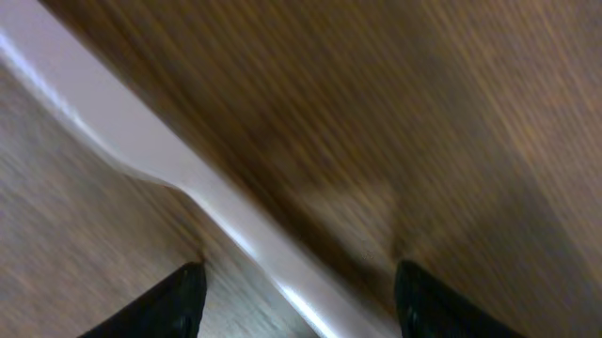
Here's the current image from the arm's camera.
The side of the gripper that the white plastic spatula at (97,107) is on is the left.
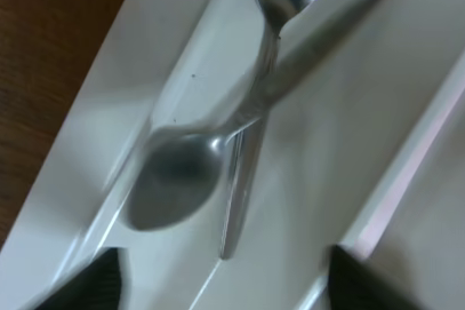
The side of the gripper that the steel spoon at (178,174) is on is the left.
